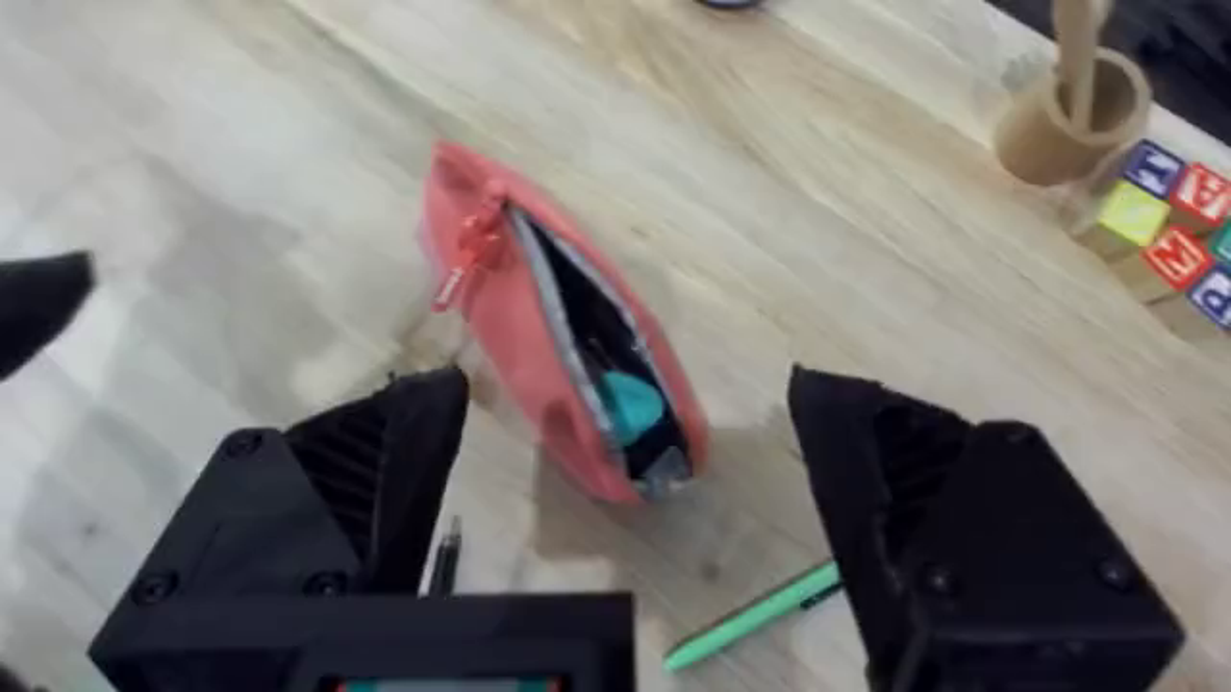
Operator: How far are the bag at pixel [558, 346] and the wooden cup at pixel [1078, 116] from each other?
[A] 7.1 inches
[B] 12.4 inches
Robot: B
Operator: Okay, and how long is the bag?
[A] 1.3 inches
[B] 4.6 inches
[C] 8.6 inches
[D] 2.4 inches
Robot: C
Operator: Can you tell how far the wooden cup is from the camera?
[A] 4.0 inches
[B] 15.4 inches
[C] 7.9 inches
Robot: B
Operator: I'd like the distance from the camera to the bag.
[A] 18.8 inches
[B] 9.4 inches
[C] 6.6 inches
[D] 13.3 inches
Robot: D
